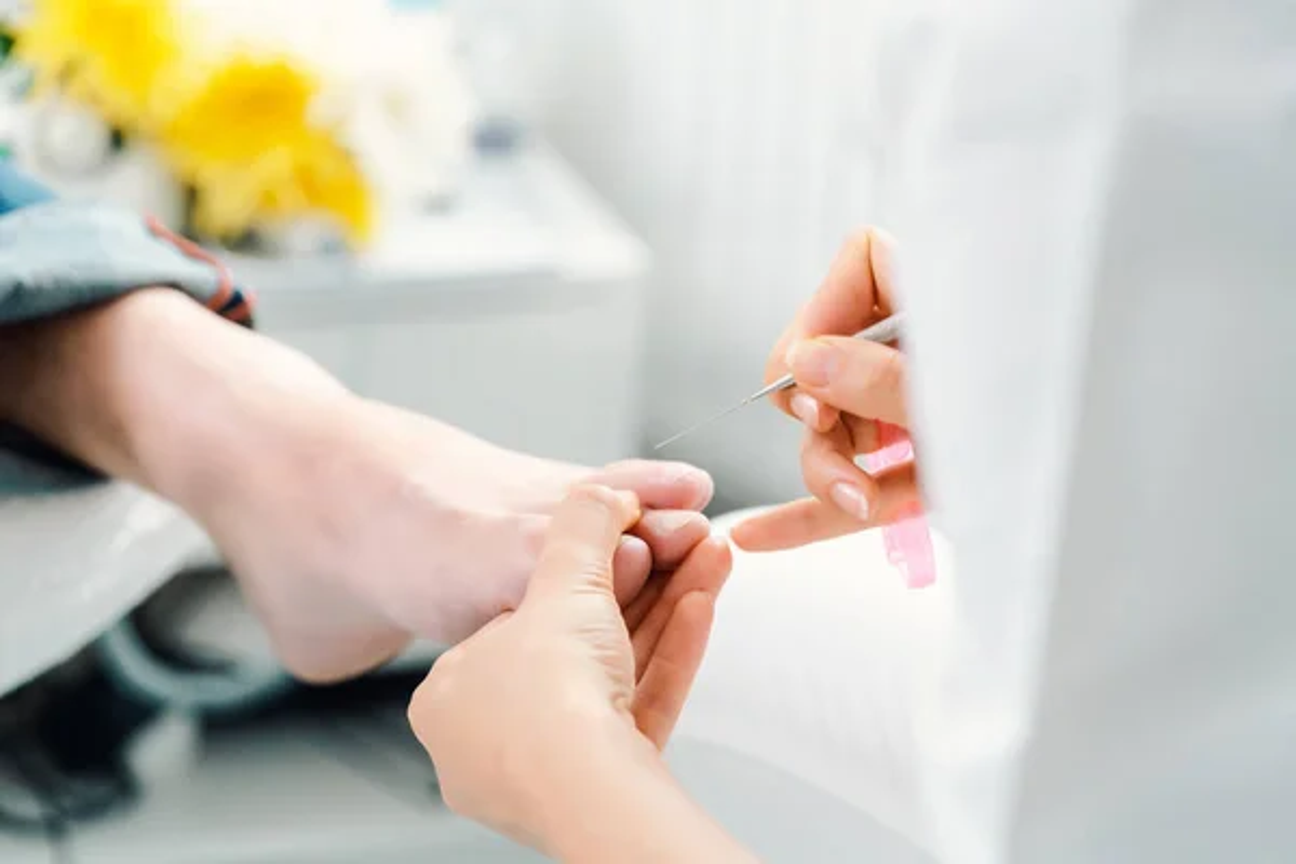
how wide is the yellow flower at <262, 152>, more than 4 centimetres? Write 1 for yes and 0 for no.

1

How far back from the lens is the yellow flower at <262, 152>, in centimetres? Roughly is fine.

~117 centimetres.

